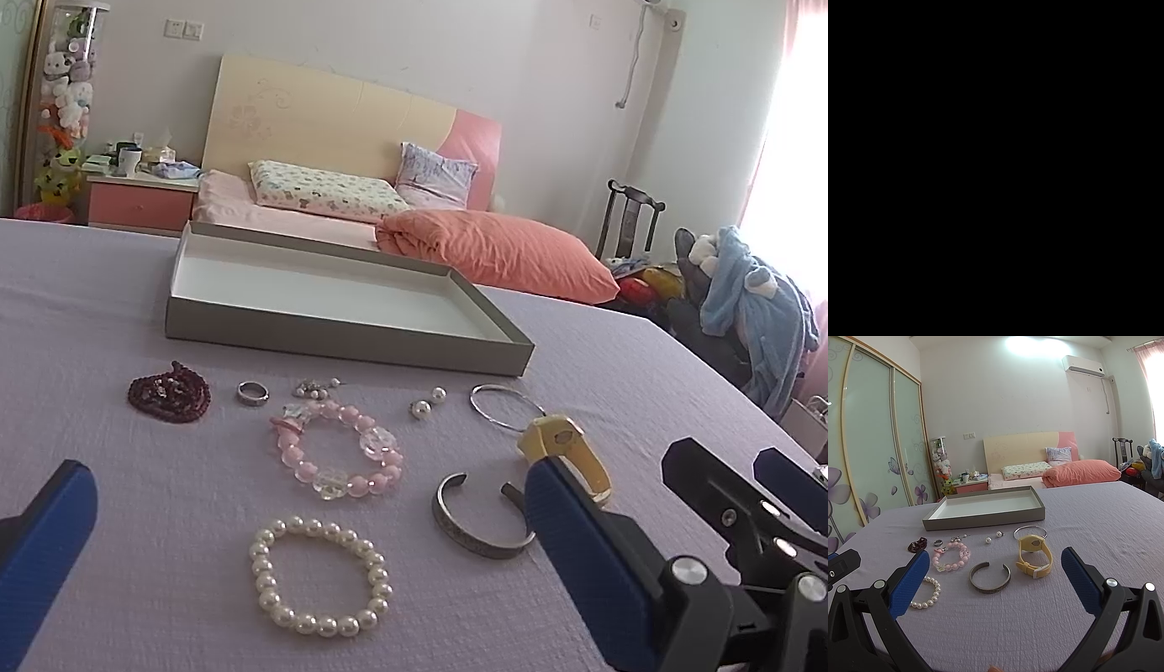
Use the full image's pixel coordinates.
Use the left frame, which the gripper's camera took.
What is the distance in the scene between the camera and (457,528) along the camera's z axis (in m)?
0.272

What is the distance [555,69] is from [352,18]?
1223 mm

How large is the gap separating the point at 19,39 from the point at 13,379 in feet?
6.856

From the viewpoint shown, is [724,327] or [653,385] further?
[724,327]

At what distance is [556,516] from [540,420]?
0.260 meters

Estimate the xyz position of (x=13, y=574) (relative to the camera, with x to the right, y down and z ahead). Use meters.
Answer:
(-0.061, 0.040, 0.057)

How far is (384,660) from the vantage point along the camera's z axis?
19.0 centimetres

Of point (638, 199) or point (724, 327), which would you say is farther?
point (638, 199)

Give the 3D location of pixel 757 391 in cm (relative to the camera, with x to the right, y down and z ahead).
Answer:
(134.0, 21.5, 166.3)

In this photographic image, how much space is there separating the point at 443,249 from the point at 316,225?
62.9 cm

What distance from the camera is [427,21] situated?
2.234 m

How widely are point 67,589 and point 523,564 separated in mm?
233

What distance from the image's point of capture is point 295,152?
2.225 metres

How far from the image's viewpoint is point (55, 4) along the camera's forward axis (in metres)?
1.443

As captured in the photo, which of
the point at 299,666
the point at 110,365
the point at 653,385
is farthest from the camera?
the point at 653,385

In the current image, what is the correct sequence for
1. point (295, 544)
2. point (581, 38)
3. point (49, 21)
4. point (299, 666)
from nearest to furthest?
point (299, 666) → point (295, 544) → point (49, 21) → point (581, 38)

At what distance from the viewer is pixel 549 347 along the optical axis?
1.943 feet

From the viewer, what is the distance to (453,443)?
0.358m

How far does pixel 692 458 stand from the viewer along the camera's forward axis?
0.493 feet

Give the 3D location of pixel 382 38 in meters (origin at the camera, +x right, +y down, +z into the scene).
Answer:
(-0.094, -1.432, 2.197)

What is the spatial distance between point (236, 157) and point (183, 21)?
694 mm

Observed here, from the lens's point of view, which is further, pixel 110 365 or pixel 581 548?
pixel 110 365

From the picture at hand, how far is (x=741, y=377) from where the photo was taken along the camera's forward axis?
177.1 cm
